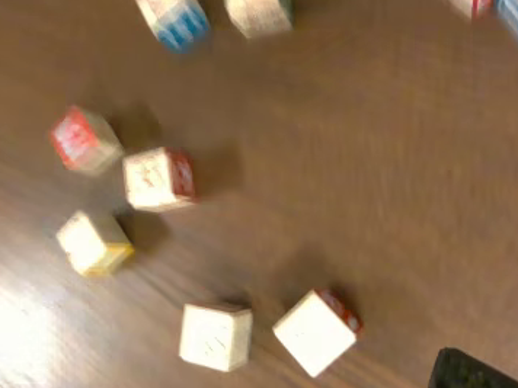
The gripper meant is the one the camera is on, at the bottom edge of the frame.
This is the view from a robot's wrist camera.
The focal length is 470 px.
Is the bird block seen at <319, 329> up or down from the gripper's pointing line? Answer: Go down.
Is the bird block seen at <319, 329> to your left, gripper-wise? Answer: no
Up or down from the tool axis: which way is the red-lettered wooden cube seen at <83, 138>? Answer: You'd move down.
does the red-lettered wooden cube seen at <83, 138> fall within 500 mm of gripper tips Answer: yes
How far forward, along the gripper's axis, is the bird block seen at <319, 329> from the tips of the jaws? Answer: That'd be 11.2 cm.
